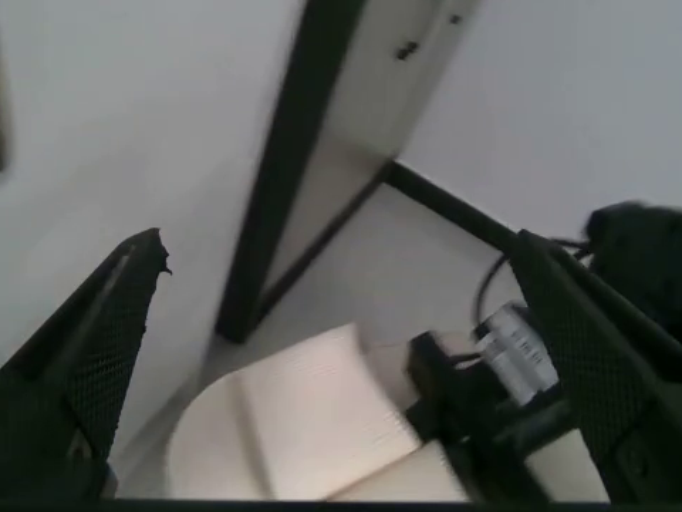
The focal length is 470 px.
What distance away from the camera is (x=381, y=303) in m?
1.198

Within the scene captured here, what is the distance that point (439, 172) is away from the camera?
145.1cm

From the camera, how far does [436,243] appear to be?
4.744 feet

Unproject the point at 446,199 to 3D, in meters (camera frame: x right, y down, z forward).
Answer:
(0.325, -0.176, 1.497)

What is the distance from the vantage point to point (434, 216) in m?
1.535

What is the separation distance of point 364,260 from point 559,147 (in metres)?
0.546

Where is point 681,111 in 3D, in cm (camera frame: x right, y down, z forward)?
(67.3, -28.7, 98.7)

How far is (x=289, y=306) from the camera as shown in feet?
3.603

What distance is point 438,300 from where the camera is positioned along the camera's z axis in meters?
1.282

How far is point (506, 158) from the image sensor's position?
4.201ft

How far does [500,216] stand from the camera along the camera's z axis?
1456 mm

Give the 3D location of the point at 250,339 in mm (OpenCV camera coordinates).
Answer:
(-198, 179, 993)

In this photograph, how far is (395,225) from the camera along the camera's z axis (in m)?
1.432
